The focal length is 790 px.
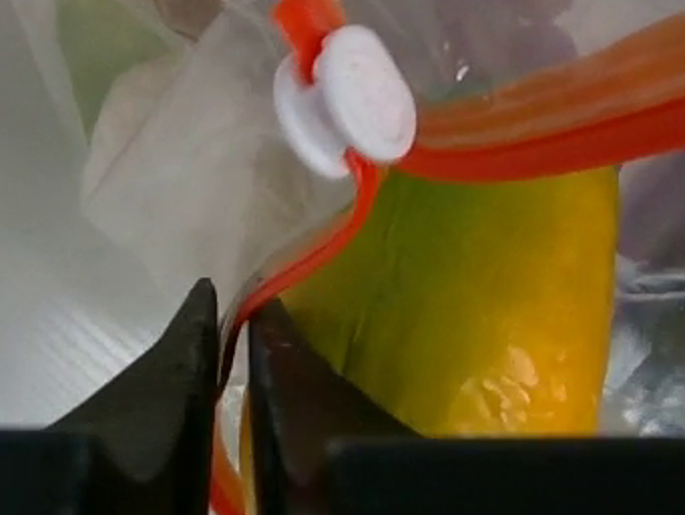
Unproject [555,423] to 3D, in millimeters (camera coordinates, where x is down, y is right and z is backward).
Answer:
(27, 35, -138)

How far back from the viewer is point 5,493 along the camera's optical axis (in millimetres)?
32

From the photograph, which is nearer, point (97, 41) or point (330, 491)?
point (330, 491)

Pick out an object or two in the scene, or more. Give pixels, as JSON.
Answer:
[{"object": "zip-top bag", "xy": [175, 145]}]

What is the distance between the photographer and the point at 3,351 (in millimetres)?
274

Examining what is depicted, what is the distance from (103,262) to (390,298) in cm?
17.2

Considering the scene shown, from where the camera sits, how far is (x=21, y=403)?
0.915ft

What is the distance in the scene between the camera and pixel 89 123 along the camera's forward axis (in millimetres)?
276

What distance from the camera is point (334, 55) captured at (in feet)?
0.273

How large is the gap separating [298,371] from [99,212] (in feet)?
0.638

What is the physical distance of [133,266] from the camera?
288mm

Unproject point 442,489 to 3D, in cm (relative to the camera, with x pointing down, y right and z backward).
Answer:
(1.0, 0.4, -3.4)

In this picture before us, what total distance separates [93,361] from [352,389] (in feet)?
0.706

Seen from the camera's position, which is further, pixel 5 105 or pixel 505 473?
pixel 5 105

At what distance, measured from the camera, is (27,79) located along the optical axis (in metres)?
0.266

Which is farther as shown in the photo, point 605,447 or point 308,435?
point 308,435

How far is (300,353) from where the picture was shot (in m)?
0.108
